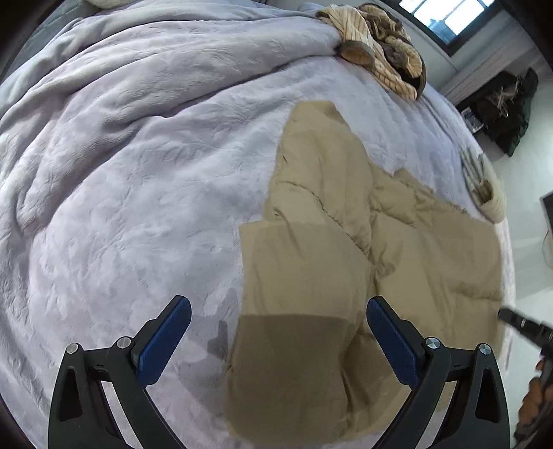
Q: the depth at the lavender plush bed cover @ column 138, row 207? Answer in a sentence.
A: It's about 18 centimetres away.
Q: Any idea how far the point at column 432, row 119 is from the lavender plush bed cover @ column 138, row 207? Tell me briefly.
A: Close to 92 centimetres.
Q: Camera distance of the point at column 432, row 119? Answer in a sentence.
A: It's 56 centimetres away.
Q: What's the distance from my viewpoint to the point at column 148, row 190? Tell me briefly.
A: Close to 19 centimetres.
Q: What's the distance from my viewpoint to the point at column 240, row 216? Tell me briefly.
A: Around 22 centimetres.
Q: the depth at the point at column 249, row 80? Tell me briefly.
A: Estimated at 29 centimetres.
Q: How far off is the point at column 114, row 265 from whoever took this picture? Answer in a sentence.
A: Its depth is about 15 centimetres.
